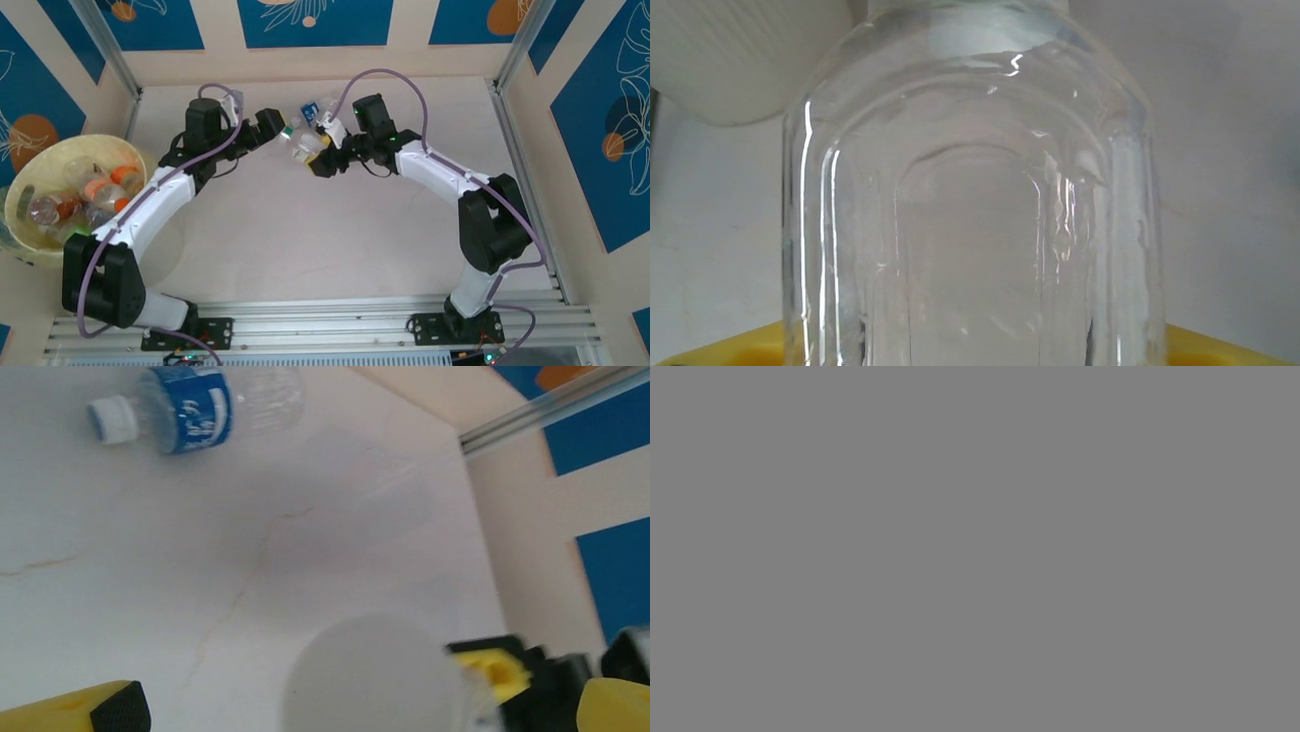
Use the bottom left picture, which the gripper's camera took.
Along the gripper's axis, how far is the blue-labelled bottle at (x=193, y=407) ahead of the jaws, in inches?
10 inches or so.
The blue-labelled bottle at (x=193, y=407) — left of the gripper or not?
Yes.
